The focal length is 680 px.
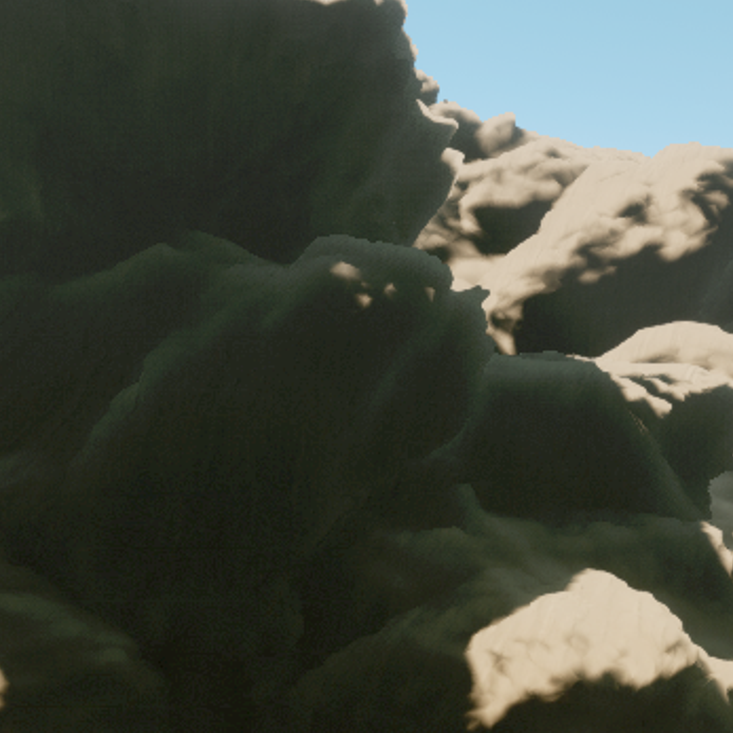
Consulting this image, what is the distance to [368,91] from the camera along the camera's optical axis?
2115 inches

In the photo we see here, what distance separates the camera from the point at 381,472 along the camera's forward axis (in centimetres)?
3807

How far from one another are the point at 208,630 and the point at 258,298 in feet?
56.0

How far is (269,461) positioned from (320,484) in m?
2.74

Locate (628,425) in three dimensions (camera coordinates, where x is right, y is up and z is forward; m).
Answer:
(16.81, -4.11, 43.83)

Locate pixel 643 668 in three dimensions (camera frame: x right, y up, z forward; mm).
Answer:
(9946, -10878, 22931)

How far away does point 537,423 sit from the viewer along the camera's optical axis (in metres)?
42.5

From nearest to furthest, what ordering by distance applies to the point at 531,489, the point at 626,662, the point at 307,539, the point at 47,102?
the point at 626,662 < the point at 307,539 < the point at 531,489 < the point at 47,102

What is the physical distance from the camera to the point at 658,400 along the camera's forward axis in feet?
156

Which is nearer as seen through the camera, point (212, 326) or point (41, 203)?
point (212, 326)

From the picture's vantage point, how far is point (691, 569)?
36842 millimetres

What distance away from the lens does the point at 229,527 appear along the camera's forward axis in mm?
32423

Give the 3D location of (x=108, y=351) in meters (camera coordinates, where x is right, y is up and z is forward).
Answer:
(-15.14, 0.58, 40.08)

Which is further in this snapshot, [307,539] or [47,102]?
[47,102]

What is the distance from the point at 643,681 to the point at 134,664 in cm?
2041

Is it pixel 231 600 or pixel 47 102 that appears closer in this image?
pixel 231 600

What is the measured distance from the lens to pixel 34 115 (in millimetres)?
44032

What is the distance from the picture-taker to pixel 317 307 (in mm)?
34243

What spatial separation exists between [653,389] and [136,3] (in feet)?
141

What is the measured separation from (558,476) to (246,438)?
21333mm

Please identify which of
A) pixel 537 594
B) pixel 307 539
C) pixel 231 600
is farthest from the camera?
pixel 307 539

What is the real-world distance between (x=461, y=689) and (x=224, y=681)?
41.4ft

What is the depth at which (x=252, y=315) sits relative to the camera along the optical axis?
117 ft
